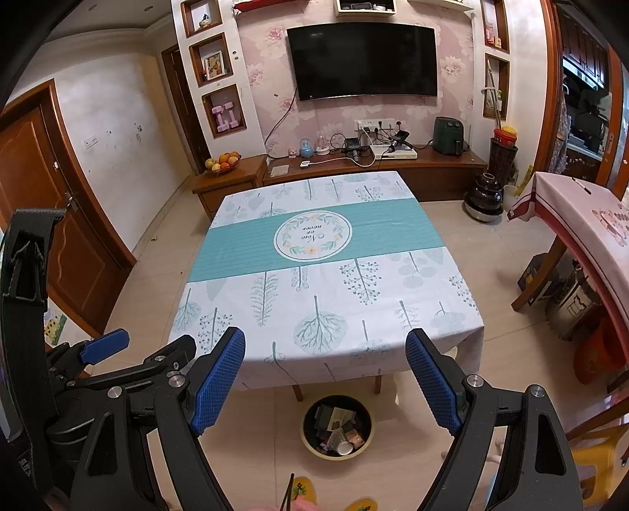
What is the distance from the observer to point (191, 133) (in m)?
2.506

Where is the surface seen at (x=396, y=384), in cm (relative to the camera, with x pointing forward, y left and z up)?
(92.1, -30.4, -49.1)

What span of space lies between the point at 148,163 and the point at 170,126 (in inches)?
27.90

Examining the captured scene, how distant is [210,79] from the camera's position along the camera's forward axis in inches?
48.57

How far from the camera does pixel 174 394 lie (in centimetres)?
7.0

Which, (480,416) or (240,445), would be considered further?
(240,445)

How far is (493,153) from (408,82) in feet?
2.991

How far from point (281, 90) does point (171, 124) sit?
1.961 metres

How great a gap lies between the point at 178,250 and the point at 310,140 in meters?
1.439

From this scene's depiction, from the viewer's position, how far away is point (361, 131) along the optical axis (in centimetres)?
168.4

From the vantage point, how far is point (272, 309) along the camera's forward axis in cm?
48.1

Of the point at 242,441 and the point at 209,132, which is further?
the point at 209,132

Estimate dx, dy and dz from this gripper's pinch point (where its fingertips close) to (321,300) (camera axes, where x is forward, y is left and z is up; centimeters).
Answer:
(35.2, 0.8, -2.6)

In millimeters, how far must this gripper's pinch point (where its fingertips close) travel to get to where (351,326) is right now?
316

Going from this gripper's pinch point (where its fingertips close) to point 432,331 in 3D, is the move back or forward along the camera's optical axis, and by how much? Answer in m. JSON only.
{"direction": "forward", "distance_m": 0.273}

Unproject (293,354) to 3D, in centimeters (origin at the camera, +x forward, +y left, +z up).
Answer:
(41.2, 5.6, -15.2)

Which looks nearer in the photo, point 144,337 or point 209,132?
point 144,337

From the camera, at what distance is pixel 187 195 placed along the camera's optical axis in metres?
2.546

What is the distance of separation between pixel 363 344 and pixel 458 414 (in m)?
0.350

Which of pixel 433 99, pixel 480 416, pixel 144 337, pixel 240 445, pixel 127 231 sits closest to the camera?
pixel 480 416

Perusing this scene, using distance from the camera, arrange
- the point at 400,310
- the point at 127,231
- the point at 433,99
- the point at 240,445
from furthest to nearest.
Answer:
the point at 127,231 → the point at 433,99 → the point at 240,445 → the point at 400,310

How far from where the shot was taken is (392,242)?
57.0 centimetres

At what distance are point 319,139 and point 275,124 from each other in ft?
1.239

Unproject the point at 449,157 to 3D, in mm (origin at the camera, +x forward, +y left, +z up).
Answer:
(1599, -990, 890)

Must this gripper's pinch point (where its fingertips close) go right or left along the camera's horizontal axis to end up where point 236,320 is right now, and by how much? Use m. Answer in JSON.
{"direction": "left", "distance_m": 0.185}

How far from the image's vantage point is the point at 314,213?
686 mm

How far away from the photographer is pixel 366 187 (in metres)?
0.758
